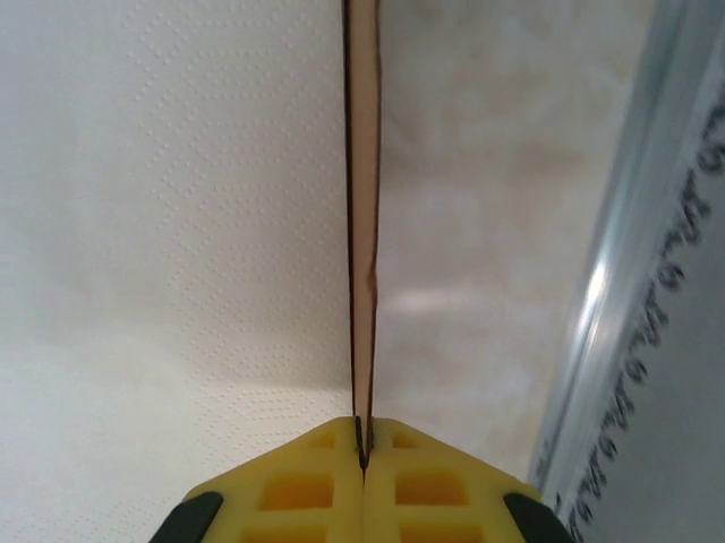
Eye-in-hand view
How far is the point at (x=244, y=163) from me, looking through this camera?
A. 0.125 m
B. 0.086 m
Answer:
A.
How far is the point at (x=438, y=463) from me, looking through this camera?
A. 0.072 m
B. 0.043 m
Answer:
A.
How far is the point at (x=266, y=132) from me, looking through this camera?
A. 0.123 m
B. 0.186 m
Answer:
A.
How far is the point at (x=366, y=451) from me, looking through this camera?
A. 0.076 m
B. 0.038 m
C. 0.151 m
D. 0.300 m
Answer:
A.
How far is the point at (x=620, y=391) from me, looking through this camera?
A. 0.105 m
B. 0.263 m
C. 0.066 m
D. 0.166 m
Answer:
B.
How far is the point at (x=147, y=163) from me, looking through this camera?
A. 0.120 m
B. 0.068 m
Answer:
A.
